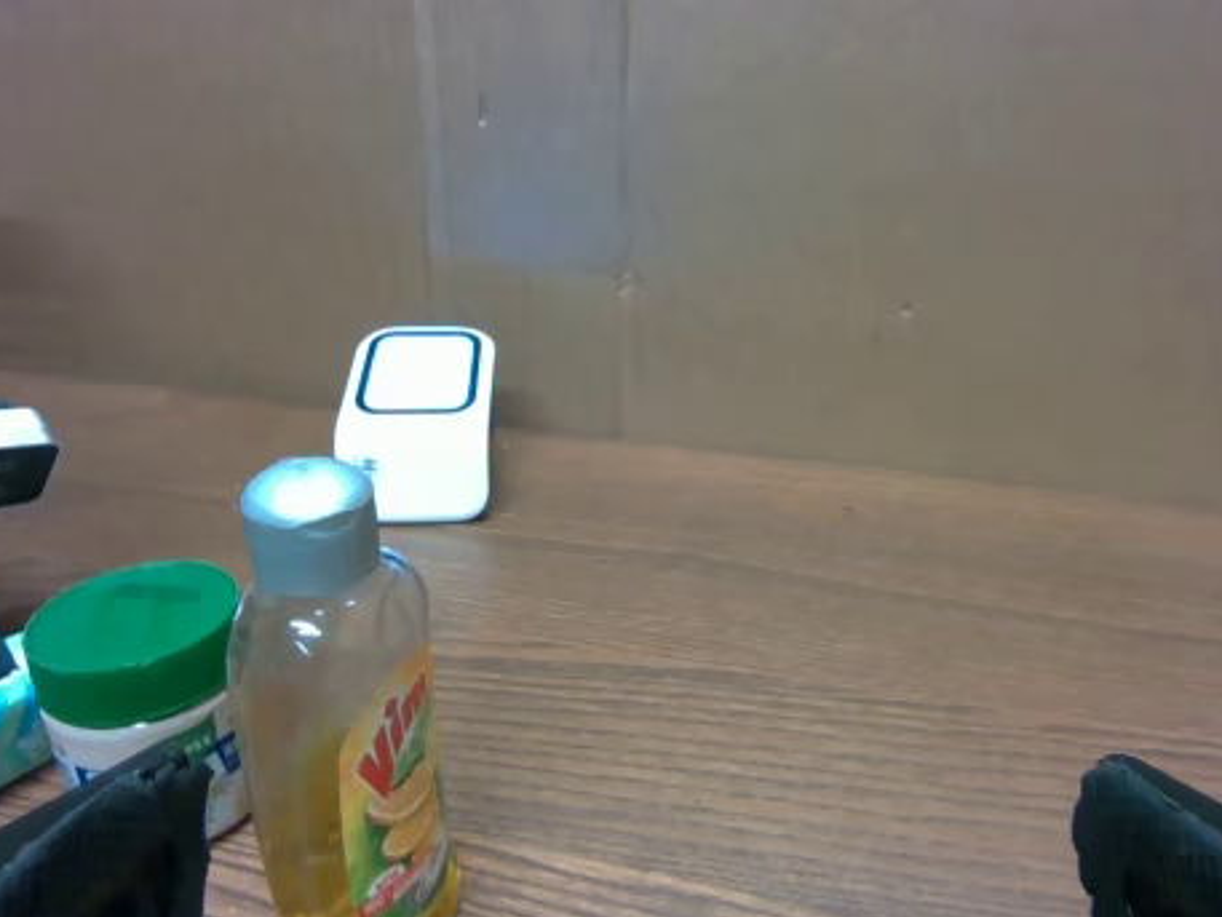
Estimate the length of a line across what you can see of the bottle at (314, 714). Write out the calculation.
True size ≈ 5.0 cm
Opposite edges: (239, 723), (435, 700)
Size in the image = sqrt((435 - 239)^2 + (723 - 700)^2) = 197 px
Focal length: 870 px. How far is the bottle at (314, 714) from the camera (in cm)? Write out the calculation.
Depth = focal length * true size / size in the image = 870 * 5.0 / 197 = 22.1 cm
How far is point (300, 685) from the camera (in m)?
0.213
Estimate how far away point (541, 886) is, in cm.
29.8
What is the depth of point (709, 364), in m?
0.620
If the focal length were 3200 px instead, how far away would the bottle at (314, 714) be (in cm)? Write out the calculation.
Depth = focal length * true size / size in the image = 3200 * 5.0 / 197 = 81.2 cm
